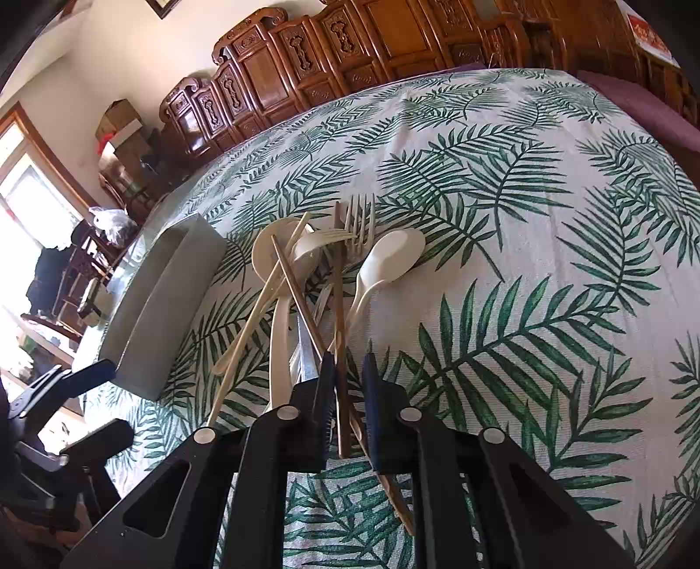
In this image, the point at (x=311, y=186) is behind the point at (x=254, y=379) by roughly 11.0 centimeters.
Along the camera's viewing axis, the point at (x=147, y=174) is 138.2 centimeters out.
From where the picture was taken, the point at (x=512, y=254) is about 13.7 centimeters away.
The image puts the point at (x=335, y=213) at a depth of 23.0 centimeters.
